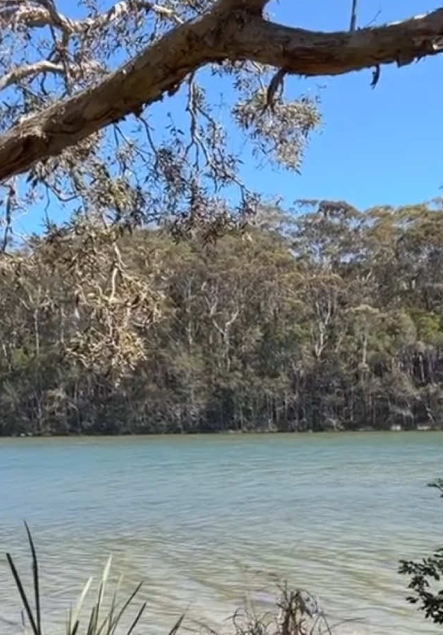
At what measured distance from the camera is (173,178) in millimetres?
7489

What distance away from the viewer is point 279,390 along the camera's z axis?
181 feet

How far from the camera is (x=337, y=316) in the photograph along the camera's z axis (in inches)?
2131

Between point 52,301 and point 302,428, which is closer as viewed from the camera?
point 52,301

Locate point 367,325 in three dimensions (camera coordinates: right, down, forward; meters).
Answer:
(7.75, 0.41, 53.33)

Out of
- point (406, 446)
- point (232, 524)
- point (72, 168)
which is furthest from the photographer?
point (406, 446)

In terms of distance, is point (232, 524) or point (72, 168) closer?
point (72, 168)

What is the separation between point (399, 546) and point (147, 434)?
42397 mm

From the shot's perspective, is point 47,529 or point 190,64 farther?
point 47,529

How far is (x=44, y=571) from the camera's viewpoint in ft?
45.5

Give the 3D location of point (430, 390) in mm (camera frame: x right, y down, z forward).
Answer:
(11418, 3985, 54529)

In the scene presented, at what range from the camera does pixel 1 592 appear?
39.1 feet

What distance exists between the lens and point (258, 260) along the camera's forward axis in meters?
48.0

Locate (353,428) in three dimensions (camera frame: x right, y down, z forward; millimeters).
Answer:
(7438, 6266, 56547)

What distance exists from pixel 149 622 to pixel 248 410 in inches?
1833

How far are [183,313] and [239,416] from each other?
10564 millimetres

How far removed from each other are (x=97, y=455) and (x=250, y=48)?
37990 millimetres

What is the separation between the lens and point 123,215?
715 cm

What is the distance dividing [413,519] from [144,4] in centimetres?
1227

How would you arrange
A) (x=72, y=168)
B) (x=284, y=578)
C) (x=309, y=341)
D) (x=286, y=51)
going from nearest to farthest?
(x=286, y=51), (x=72, y=168), (x=284, y=578), (x=309, y=341)

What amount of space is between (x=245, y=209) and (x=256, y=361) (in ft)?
153

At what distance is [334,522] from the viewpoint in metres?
17.8

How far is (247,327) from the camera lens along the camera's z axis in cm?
5311
